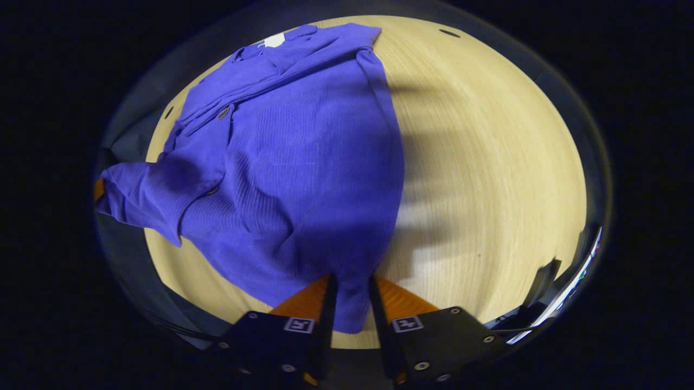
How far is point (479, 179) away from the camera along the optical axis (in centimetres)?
12.3

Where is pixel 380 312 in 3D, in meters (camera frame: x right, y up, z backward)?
(0.019, -0.075, -0.081)

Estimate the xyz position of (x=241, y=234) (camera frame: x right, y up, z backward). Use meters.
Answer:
(-0.105, -0.039, -0.146)

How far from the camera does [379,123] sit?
13.6 centimetres

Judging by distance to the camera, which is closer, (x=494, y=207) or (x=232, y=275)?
(x=494, y=207)

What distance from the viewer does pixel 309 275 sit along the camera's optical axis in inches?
5.36

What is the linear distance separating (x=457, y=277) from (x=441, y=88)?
219mm

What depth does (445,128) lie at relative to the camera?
0.426ft

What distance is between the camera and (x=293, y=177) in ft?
0.468

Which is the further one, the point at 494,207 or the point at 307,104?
the point at 307,104

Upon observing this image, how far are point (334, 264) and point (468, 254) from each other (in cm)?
12.0

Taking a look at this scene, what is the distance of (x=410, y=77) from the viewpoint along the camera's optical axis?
13.8 centimetres

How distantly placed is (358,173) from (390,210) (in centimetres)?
4.2

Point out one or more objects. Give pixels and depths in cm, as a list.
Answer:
- garment [293, 162]: 14.3 cm

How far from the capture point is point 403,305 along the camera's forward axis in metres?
0.081

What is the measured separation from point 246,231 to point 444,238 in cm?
17.8

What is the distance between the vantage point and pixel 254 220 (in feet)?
0.456
